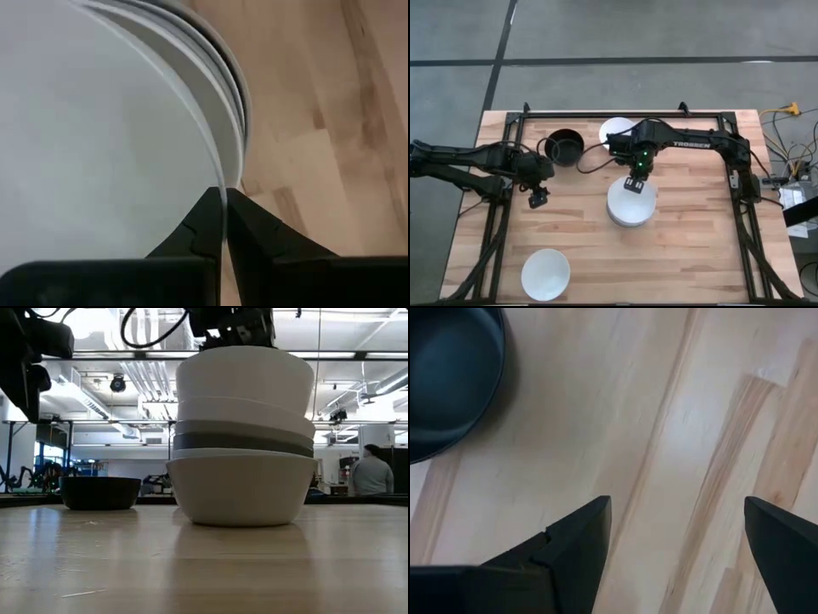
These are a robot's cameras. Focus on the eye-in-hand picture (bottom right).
Distance from the fingertips to the black bowl seen at <421, 376>: 0.27 m.
